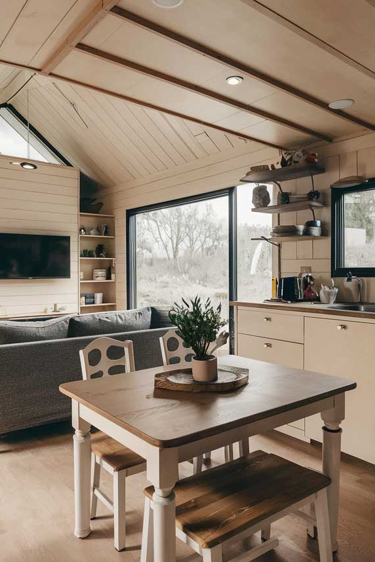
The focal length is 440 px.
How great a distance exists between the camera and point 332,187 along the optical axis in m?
3.53

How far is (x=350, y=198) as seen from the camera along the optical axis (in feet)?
11.8

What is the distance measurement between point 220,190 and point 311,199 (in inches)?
55.2

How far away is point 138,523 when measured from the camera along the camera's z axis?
215 cm

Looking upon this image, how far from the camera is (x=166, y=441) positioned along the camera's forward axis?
4.23 feet

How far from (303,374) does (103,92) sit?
6.99ft

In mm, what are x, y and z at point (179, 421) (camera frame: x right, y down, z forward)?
(-26, 464, 1445)

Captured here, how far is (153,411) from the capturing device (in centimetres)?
154

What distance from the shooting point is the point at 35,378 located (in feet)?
10.1

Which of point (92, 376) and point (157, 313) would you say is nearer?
point (92, 376)

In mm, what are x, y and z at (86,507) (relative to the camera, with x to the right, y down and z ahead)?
(-469, 1051, 2011)

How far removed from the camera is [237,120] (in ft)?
11.0

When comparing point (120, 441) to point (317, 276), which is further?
point (317, 276)

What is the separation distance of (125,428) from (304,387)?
0.79 m

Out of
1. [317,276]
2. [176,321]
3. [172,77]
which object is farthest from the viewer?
[317,276]

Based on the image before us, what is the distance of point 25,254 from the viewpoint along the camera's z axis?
586cm

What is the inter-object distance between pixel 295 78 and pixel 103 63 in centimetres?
113

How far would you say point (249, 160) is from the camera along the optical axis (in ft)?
14.5

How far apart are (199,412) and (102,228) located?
5542mm

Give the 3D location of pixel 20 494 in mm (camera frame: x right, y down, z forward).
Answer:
(-930, 1189, 2411)

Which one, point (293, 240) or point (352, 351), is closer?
point (352, 351)

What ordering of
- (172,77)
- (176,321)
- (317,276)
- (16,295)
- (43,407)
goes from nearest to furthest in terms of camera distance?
1. (176,321)
2. (172,77)
3. (43,407)
4. (317,276)
5. (16,295)

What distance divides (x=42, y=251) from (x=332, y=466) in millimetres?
5054
